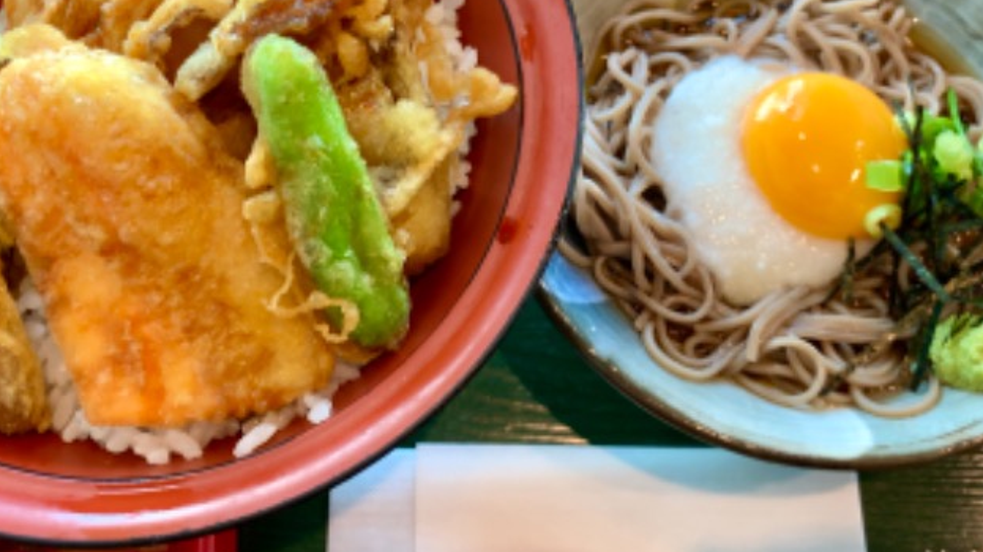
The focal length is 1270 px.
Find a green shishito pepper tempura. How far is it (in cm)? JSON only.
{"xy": [327, 190], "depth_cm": 24.9}
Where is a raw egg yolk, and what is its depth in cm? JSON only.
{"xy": [819, 150], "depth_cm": 33.0}
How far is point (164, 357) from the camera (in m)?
0.26
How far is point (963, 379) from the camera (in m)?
0.31
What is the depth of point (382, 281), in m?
0.26
